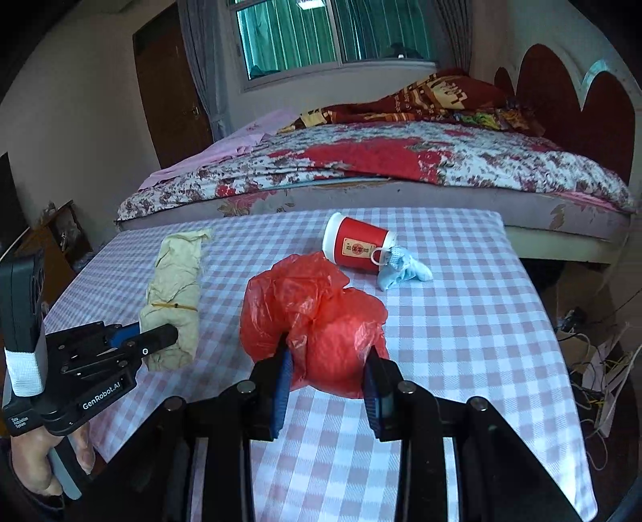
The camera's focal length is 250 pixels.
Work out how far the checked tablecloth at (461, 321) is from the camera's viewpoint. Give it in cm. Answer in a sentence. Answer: The checked tablecloth at (461, 321) appears at a camera distance of 23.1 centimetres.
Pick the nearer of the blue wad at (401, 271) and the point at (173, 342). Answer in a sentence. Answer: Of the blue wad at (401, 271) and the point at (173, 342), the lower depth value goes to the point at (173, 342).
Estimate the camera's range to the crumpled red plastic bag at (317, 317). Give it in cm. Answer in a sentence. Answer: The estimated depth of the crumpled red plastic bag at (317, 317) from the camera is 10.5 centimetres.
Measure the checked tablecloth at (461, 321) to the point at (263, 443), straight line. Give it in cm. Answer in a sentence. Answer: The distance separating the checked tablecloth at (461, 321) and the point at (263, 443) is roughly 22.7 centimetres.
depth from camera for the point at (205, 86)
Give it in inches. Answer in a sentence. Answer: The z-distance from the camera to the point at (205, 86) is 54.2 inches.
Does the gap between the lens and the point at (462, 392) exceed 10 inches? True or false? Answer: false
